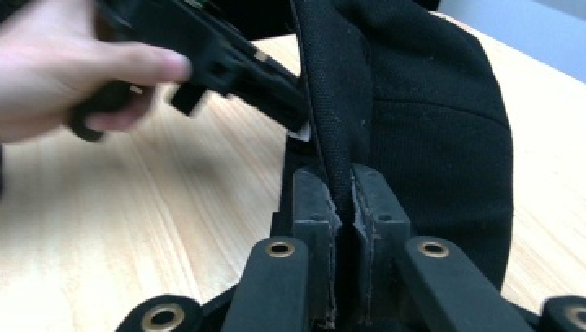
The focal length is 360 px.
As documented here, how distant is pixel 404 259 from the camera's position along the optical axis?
69 millimetres

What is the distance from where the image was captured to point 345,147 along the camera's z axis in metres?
0.11

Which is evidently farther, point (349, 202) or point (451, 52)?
point (451, 52)

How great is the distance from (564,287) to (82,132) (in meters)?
0.30

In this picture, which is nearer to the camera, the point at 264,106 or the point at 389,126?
the point at 389,126

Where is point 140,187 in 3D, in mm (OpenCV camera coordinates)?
(-106, 15, 250)

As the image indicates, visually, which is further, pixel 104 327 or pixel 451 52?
pixel 104 327

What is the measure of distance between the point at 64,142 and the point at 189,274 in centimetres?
16.2

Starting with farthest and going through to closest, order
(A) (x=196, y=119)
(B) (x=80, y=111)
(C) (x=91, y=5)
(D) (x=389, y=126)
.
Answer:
1. (A) (x=196, y=119)
2. (B) (x=80, y=111)
3. (C) (x=91, y=5)
4. (D) (x=389, y=126)

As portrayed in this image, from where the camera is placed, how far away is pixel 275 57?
1.320 ft

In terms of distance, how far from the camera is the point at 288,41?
43.5 cm

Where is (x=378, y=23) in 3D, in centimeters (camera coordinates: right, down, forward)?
(3.5, -5.9, 14.5)

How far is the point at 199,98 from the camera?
0.22 meters

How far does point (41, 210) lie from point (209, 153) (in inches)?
4.52

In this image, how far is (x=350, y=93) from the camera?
122 millimetres

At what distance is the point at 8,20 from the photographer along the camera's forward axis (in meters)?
0.17

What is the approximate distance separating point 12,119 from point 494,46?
520 millimetres

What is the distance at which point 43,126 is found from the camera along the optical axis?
0.19 meters

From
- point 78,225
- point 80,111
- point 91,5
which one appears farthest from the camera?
point 78,225

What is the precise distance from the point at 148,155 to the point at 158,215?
0.06 m

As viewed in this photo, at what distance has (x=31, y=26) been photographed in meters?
0.17

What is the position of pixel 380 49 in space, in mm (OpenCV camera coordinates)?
(38, -50, 151)
